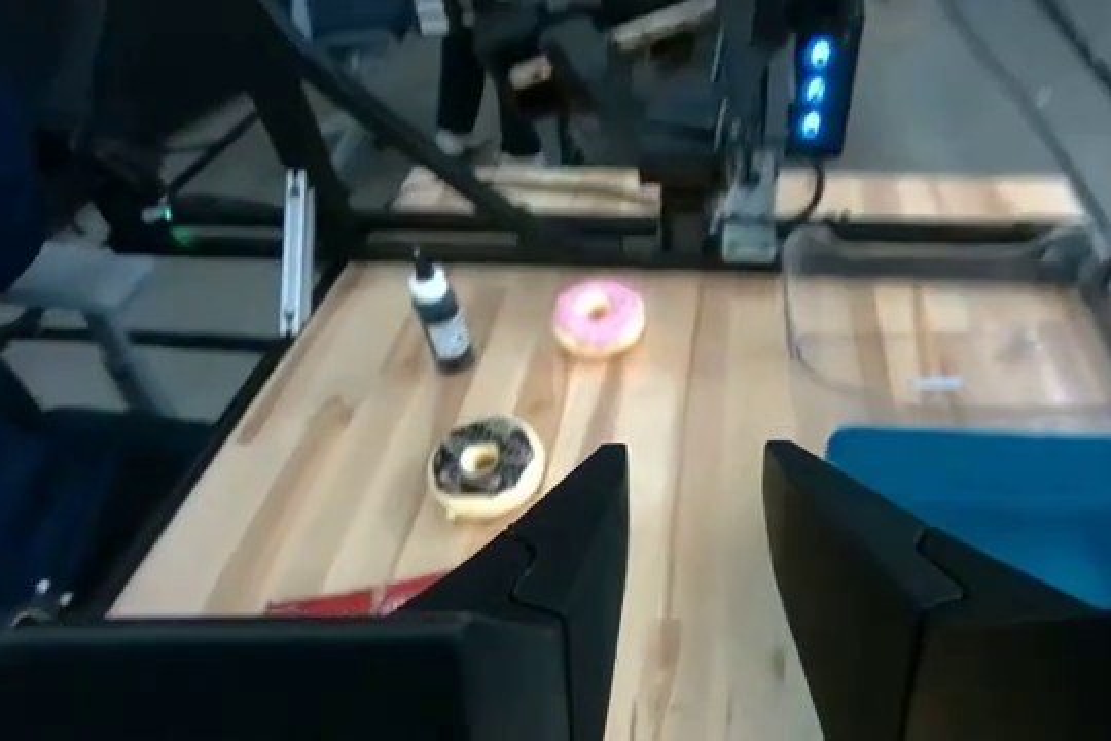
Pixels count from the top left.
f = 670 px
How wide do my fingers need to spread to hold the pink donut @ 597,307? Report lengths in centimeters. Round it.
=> 8 centimeters
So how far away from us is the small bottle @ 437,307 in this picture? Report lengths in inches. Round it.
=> 21 inches
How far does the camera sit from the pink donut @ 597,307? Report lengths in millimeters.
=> 599 millimeters
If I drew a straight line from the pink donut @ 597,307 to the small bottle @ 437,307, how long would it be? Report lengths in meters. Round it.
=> 0.14 meters
